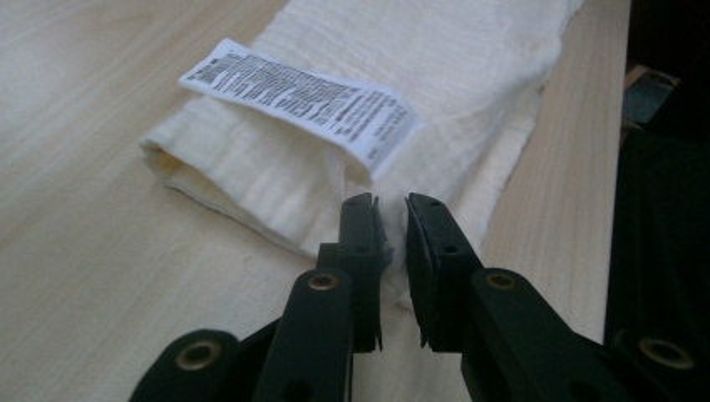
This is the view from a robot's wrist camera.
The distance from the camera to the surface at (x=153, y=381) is 4.9 cm.
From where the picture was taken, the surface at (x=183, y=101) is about 15.2 cm away.
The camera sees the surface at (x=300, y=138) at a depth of 12.4 cm.
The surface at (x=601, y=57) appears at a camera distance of 22.2 cm.
